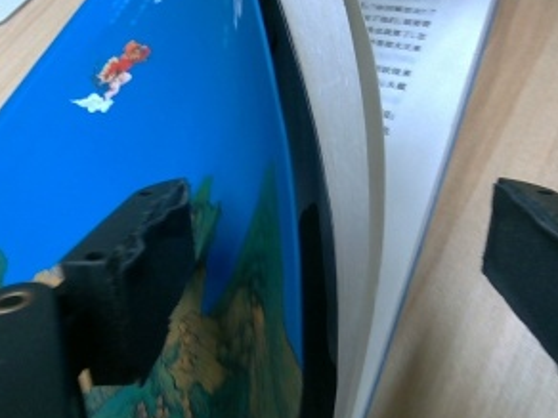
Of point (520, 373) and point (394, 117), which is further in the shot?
point (394, 117)

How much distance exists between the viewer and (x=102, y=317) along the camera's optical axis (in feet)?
0.232

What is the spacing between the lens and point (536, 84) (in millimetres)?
158

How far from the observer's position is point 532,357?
0.391 feet

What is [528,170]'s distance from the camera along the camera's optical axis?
144 millimetres

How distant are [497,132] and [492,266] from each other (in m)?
0.080

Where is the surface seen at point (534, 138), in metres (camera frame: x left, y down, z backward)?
(-0.096, -0.027, -0.148)

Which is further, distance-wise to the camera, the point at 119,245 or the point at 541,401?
the point at 541,401

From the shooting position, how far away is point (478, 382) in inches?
4.72

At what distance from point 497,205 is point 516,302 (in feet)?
0.072

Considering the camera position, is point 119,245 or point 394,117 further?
point 394,117

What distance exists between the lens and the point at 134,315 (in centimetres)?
7.3

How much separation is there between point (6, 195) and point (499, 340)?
0.664 feet

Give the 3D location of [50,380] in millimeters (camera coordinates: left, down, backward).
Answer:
(29, 22, -54)

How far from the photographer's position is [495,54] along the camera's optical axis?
168 millimetres

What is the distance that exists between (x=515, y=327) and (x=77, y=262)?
0.404 feet

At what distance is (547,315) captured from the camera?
0.076 metres

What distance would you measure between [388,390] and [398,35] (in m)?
0.148

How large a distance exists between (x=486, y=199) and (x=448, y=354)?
5.6cm

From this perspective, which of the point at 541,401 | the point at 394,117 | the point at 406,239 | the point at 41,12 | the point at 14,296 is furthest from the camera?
the point at 41,12

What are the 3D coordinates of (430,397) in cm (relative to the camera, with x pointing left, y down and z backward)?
(-4.6, 5.8, -12.1)

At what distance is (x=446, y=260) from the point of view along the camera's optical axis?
13.7cm

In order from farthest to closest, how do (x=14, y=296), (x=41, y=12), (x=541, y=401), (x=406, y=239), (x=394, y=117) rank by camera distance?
(x=41, y=12) → (x=394, y=117) → (x=406, y=239) → (x=541, y=401) → (x=14, y=296)
